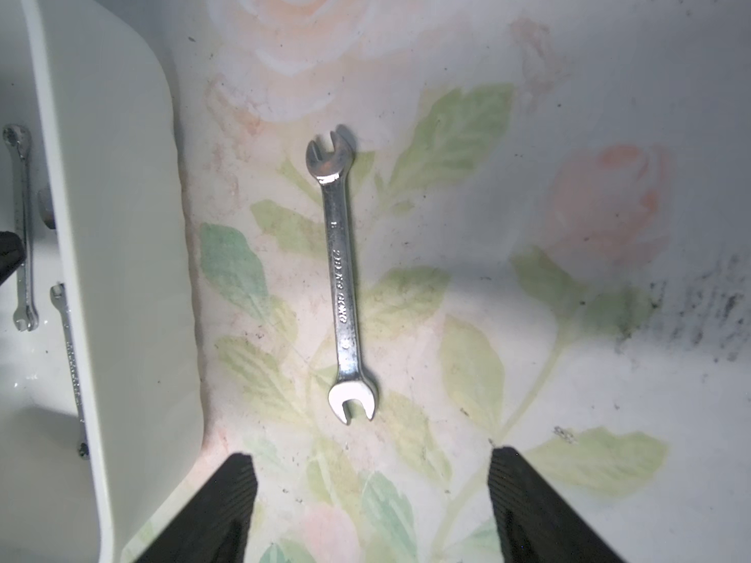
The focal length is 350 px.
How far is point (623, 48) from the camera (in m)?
0.121
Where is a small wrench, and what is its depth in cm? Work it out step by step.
Pixel: (329, 167)
Opposite edges: (329, 153), (353, 400)
Span in the image = √((353 - 329)² + (400 - 153)²) = 248 px
Actual span ≈ 10.5 cm
Depth = focal length · actual span / span in the image = 350 · 10.5 / 248 = 14.8 cm
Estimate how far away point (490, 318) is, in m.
0.144
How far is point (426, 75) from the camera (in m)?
0.138
